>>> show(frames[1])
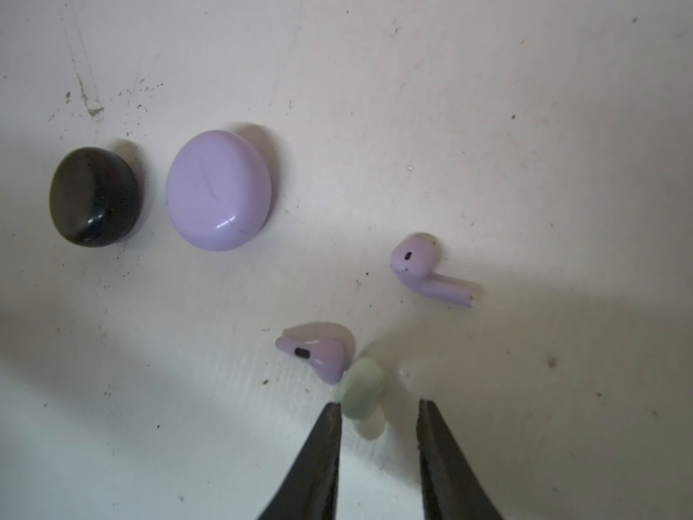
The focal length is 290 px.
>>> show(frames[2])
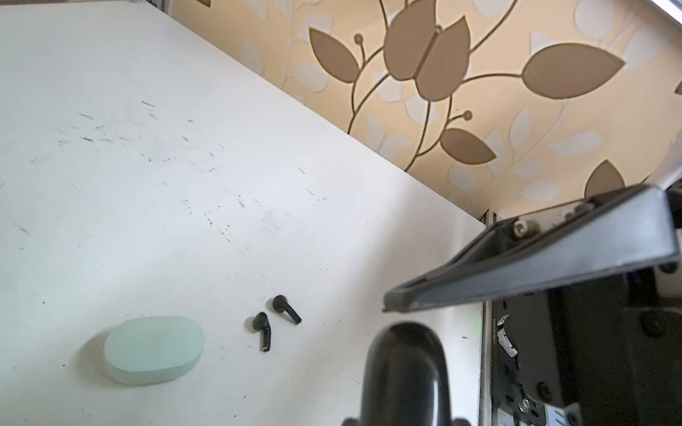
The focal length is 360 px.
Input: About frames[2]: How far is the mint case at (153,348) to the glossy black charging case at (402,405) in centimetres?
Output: 25.0 cm
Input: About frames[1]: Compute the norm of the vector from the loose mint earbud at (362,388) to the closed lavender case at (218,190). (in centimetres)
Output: 9.2 cm
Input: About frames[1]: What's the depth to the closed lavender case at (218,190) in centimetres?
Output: 12.3 cm
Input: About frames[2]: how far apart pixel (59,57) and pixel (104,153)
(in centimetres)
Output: 16.8 cm
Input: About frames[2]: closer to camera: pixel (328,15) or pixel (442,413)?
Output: Pixel (442,413)
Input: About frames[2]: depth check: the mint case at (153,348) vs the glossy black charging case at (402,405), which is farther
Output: The mint case
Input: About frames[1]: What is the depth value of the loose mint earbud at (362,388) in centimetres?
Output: 10.9 cm
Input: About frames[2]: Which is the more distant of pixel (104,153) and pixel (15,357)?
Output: Pixel (104,153)
